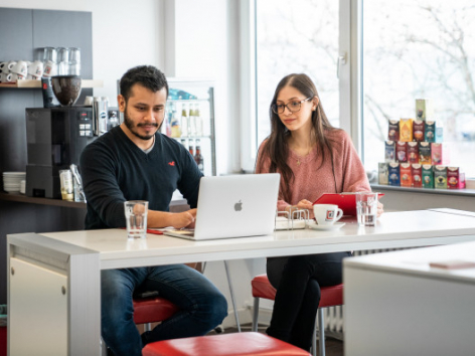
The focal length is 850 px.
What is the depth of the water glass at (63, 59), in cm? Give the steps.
Edges: (63, 47), (63, 75)
Actual size ≈ 15.4 cm
Apparent size = 75 - 47 = 28 px
Distance = focal length · actual size / apparent size = 850 · 15.4 / 28 = 467.5 cm
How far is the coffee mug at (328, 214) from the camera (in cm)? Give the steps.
Edges: (313, 214), (343, 214)
Actual size ≈ 10.4 cm
Apparent size = 343 - 313 = 30 px
Distance = focal length · actual size / apparent size = 850 · 10.4 / 30 = 294.7 cm
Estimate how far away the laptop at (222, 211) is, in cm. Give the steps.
Edges: (165, 233), (275, 226)
Actual size ≈ 35.8 cm
Apparent size = √((275 - 165)² + (233 - 226)²) = 110 px
Distance = focal length · actual size / apparent size = 850 · 35.8 / 110 = 276.6 cm
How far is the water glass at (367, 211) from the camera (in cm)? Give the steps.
Edges: (367, 192), (367, 226)
Actual size ≈ 12.6 cm
Apparent size = 226 - 192 = 34 px
Distance = focal length · actual size / apparent size = 850 · 12.6 / 34 = 315.0 cm
